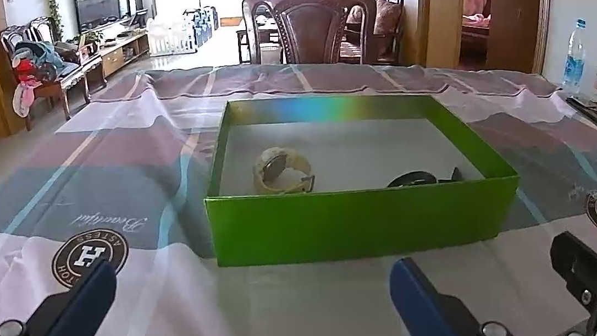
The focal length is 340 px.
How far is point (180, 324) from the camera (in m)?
0.227
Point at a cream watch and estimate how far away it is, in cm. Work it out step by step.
Pixel: (274, 160)
Edges: (253, 171), (311, 171)
Apparent span = 311 - 253 = 58 px
Actual span ≈ 6.5 cm
Depth = focal length * actual span / apparent span = 340 * 6.5 / 58 = 38.1 cm
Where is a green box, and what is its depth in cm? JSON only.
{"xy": [255, 230], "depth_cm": 25.3}
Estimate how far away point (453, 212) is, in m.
0.246
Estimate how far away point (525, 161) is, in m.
0.370
